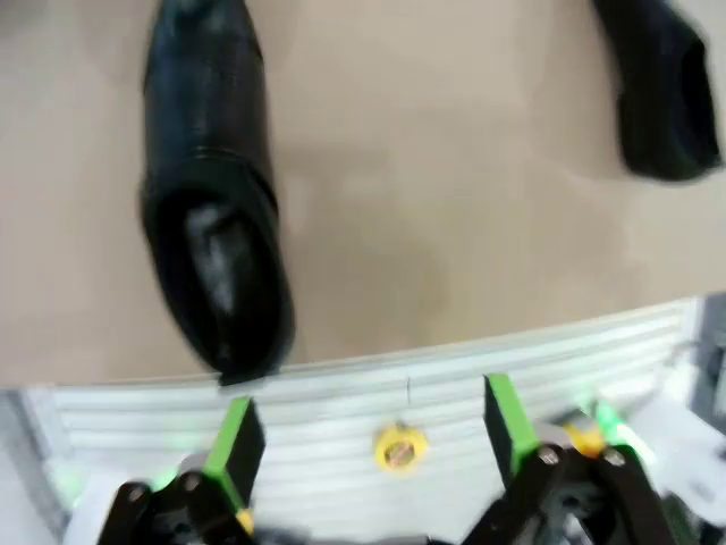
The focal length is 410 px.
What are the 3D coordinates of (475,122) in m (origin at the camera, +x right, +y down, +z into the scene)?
(0.084, -0.119, 0.291)

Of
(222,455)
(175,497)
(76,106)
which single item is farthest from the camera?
(76,106)

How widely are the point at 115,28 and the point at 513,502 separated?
1.180ft

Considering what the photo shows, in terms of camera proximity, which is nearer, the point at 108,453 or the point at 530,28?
the point at 530,28

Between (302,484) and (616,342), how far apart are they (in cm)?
48.8

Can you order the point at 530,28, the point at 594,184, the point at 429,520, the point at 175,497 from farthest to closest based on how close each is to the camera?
the point at 429,520, the point at 594,184, the point at 530,28, the point at 175,497

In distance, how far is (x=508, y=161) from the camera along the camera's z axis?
0.990 feet

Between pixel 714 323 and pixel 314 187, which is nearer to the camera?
pixel 314 187

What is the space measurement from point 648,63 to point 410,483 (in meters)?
0.560

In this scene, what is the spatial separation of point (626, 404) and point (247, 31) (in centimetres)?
70.2

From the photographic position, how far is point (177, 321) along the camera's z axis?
212mm

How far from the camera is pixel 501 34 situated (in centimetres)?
27.7

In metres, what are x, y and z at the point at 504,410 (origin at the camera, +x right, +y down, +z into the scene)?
(0.043, 0.041, 0.118)

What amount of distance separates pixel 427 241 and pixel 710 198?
35.7 cm

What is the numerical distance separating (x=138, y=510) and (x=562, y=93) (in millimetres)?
377

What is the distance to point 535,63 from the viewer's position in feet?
0.937

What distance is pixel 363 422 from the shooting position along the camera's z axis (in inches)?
19.24

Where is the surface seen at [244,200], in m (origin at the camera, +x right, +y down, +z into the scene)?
(-0.057, -0.037, 0.187)

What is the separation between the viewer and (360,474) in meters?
0.507

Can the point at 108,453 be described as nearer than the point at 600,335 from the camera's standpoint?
Yes

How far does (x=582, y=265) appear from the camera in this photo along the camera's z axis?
33.3cm

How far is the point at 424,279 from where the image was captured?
1.025ft

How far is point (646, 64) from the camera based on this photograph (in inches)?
9.54
